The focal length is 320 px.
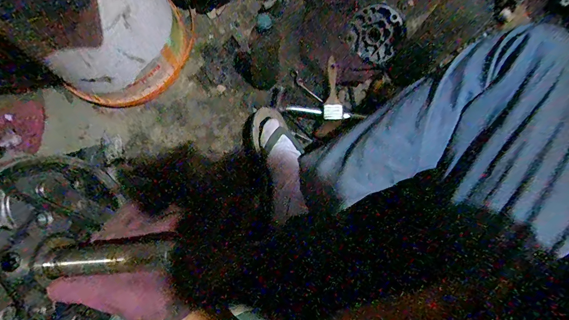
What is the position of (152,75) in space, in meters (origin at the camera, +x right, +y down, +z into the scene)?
(-0.281, -0.180, 0.672)

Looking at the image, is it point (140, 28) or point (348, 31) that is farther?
point (348, 31)

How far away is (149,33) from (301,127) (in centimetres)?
37.4

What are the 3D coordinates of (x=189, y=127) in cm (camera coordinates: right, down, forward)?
(-22.8, -7.7, 75.9)

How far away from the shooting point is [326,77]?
74.5 centimetres

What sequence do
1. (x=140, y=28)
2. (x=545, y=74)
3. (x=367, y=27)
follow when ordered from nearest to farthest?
(x=545, y=74)
(x=140, y=28)
(x=367, y=27)

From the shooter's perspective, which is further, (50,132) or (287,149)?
(50,132)

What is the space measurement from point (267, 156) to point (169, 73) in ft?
1.02

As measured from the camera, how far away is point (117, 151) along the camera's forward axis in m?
0.72

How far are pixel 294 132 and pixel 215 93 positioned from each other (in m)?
0.21

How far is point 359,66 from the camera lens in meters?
0.75

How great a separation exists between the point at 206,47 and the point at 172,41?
0.317 ft

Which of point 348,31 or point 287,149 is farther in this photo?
point 348,31

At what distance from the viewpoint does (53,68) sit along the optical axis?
61.8 cm

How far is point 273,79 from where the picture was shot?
74.1 centimetres

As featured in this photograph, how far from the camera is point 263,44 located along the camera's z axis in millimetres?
744

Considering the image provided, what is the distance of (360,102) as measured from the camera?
78.7 cm

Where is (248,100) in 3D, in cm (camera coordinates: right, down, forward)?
(-8.7, -14.0, 75.3)

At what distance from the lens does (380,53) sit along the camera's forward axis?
2.459 feet

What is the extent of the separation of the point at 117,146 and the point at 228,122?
0.852ft

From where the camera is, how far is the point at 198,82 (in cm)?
76.5

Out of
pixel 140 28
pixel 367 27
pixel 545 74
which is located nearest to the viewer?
pixel 545 74

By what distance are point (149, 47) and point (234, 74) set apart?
0.20m
